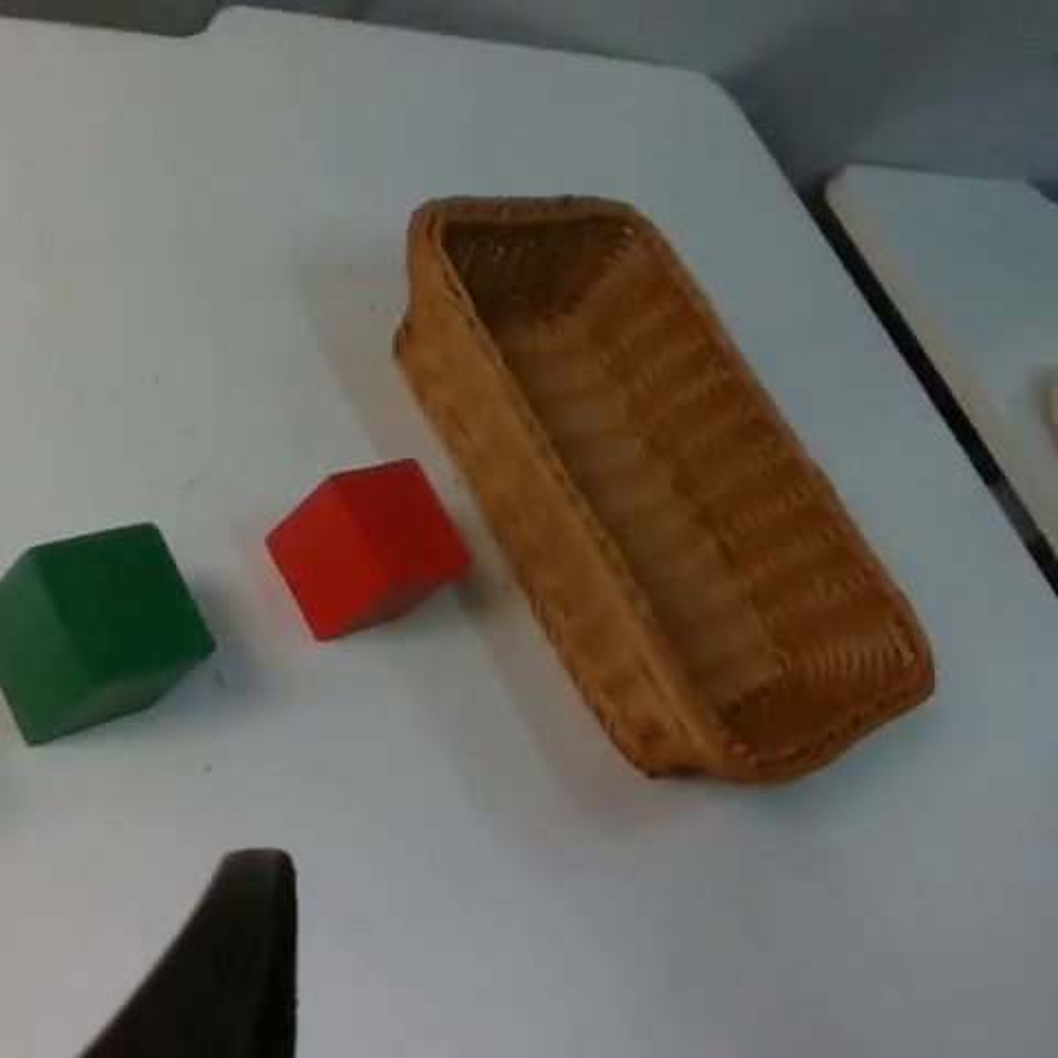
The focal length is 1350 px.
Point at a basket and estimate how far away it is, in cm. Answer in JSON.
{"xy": [717, 607], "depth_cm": 68.1}
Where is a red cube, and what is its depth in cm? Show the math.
Pixel: (369, 545)
Edges: (290, 587), (441, 505)
Span in pixels = sqrt((441 - 290)^2 + (587 - 505)^2) = 172 px
Real span ≈ 6.8 cm
Distance = focal length * real span / span in pixels = 1350 * 6.8 / 172 = 53.4 cm
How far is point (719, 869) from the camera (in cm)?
58.6
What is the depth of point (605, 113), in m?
0.922
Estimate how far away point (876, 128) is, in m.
1.139
